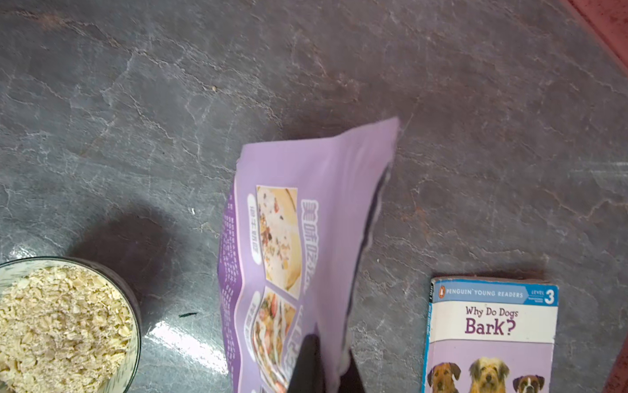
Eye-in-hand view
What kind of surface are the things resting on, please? A dark grey, veined, stone-like surface
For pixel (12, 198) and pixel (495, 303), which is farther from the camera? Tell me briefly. Pixel (495, 303) is farther.
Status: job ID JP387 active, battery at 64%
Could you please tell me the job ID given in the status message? JP387
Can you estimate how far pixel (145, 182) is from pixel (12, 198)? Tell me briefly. Close to 94mm.
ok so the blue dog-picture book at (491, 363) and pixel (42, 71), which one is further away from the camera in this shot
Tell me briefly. The blue dog-picture book at (491, 363) is more distant.
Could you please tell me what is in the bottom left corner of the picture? A glass container of flaky, oat-like cereal
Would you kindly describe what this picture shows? A gripper is at a purple food pouch above a dark grey surface, with a glass container of flaky cereal on the left and a children's book about dogs on the right.
